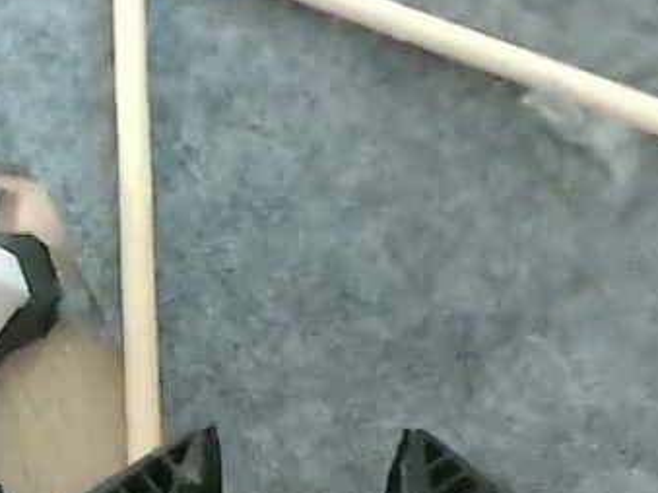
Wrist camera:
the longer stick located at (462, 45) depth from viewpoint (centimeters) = 17.2
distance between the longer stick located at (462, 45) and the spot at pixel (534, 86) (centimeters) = 1.6
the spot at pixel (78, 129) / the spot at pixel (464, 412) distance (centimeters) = 9.3
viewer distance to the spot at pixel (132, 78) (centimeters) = 17.3
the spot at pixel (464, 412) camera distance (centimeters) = 15.3
